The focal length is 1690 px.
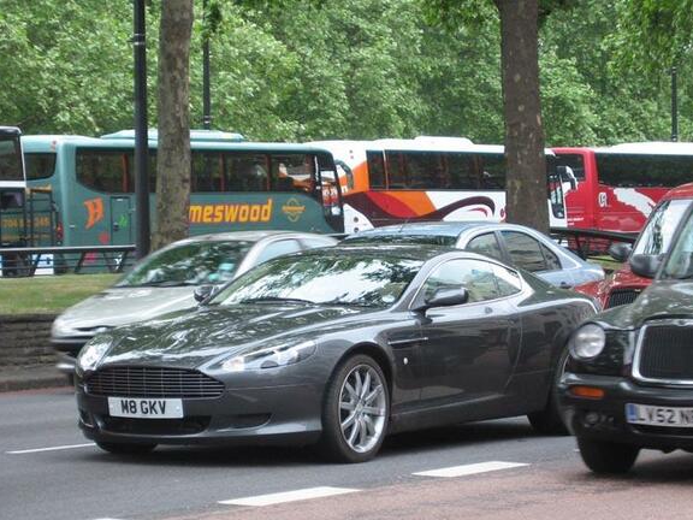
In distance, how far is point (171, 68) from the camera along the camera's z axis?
76.2 ft

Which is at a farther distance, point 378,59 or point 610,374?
point 378,59

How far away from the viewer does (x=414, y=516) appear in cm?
831

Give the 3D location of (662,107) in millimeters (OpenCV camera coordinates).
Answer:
(12607, -6075, 67520)

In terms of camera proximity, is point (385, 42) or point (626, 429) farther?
point (385, 42)

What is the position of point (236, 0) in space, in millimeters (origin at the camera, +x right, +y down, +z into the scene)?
(-1761, -4147, 27110)

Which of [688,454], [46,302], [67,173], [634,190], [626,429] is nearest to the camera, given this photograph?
[626,429]

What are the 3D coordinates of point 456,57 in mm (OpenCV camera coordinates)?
(4061, -7479, 62468)

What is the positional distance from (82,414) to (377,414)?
1.90m

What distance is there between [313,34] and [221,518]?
1927 inches

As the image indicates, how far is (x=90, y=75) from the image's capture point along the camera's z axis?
48846mm

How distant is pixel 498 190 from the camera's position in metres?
50.8

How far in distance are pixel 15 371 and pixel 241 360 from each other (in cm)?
990

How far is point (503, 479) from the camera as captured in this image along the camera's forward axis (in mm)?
9813

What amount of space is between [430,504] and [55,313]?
12.2 meters

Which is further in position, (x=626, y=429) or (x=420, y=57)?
(x=420, y=57)

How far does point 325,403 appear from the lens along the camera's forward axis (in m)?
10.3

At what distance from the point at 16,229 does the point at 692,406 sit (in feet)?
111

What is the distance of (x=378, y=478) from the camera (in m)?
9.89

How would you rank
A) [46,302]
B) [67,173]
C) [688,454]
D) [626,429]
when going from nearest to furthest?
[626,429] < [688,454] < [46,302] < [67,173]

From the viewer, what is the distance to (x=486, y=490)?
932 cm

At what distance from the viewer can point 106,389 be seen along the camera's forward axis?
34.5 ft

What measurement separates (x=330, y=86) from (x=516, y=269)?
4364 centimetres
